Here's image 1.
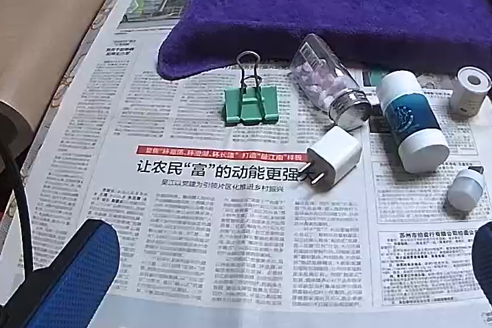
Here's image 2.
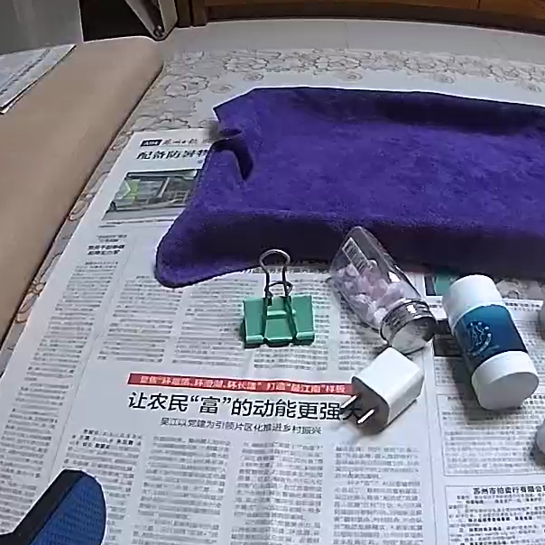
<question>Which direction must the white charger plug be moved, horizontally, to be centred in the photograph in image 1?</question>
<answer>left</answer>
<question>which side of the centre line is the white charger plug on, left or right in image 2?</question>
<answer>right</answer>
